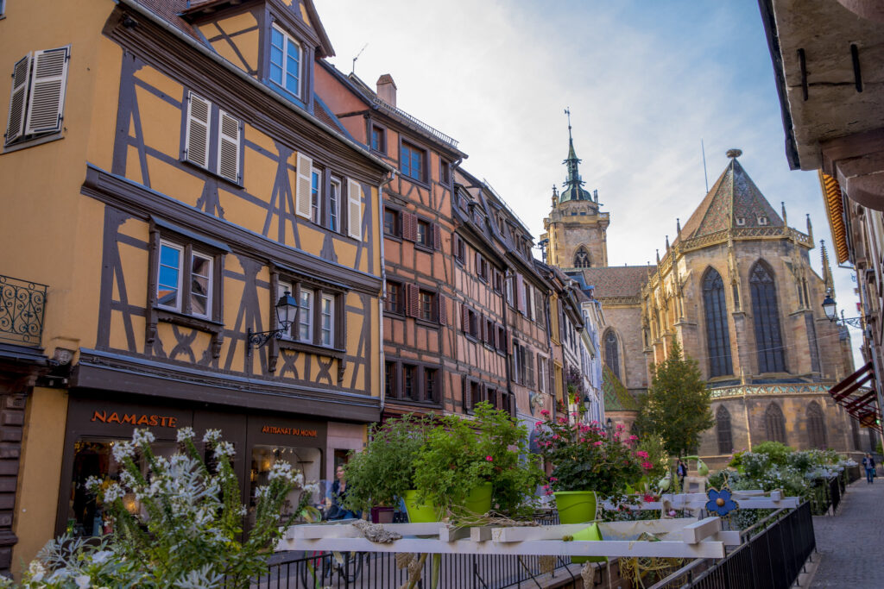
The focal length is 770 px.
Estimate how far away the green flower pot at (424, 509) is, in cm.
594.9
